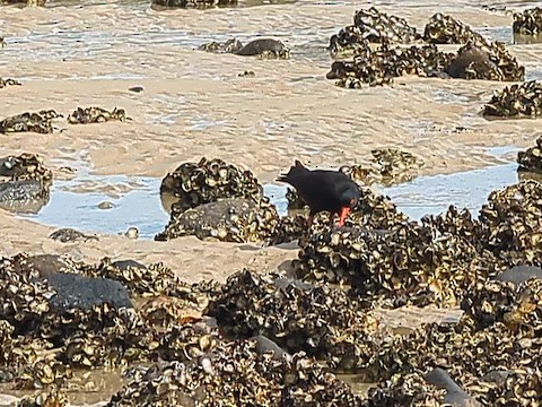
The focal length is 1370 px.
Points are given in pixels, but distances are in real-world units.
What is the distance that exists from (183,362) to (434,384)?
47.5 inches

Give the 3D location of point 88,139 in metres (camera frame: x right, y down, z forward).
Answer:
(-1.79, -0.63, 13.55)

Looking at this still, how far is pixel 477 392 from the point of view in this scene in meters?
6.04

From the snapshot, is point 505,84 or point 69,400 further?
point 505,84

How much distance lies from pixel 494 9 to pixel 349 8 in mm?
2598

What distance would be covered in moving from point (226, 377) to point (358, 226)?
3249 millimetres

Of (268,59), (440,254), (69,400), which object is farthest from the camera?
(268,59)

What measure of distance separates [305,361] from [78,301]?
168 centimetres

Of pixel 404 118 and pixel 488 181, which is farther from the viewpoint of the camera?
pixel 404 118

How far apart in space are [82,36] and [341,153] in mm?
9997

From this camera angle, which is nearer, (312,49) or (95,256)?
(95,256)

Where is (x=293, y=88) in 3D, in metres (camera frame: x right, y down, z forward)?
(0.26, -1.37, 16.47)

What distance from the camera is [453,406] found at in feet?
18.5

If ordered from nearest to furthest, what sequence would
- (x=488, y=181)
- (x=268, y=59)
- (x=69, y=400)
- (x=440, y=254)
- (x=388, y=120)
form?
(x=69, y=400)
(x=440, y=254)
(x=488, y=181)
(x=388, y=120)
(x=268, y=59)

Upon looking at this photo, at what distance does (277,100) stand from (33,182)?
4607 mm

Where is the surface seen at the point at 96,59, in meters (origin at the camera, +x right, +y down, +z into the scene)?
(-2.43, -2.00, 19.17)

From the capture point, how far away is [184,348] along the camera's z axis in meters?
6.84

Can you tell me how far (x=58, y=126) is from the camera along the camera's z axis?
558 inches

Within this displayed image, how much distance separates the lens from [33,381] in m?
6.75

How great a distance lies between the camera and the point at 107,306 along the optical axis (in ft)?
24.2

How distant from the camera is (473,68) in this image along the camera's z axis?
17.0 meters

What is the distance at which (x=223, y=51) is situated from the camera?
65.0ft

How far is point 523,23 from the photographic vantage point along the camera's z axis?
70.9 ft
